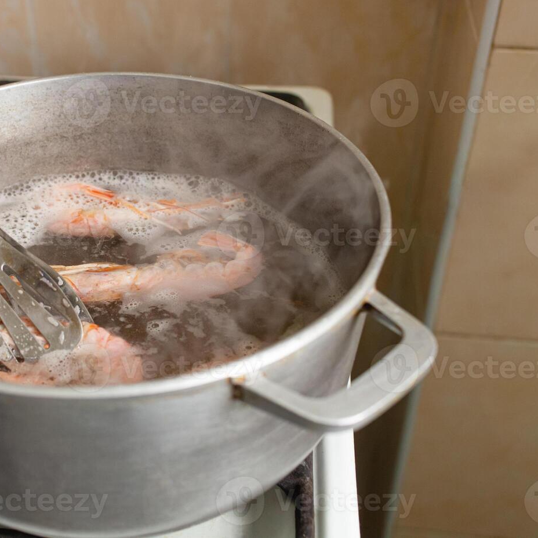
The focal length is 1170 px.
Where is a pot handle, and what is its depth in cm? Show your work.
Position in the image: (362, 386)
Edge pixels: (265, 410), (436, 340)
Size in pixels = sqrt((436 - 265)**2 + (410 - 340)**2) = 185 px
Physical size ~ 8.8 cm
Depth = focal length * physical size / size in pixels = 1170 * 8.8 / 185 = 55.7 cm
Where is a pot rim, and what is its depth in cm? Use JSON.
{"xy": [139, 387], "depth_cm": 53.8}
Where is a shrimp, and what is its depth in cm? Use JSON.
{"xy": [51, 366], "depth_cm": 68.8}
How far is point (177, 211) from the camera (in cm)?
85.5
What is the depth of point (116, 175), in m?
0.879
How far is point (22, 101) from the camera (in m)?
0.820
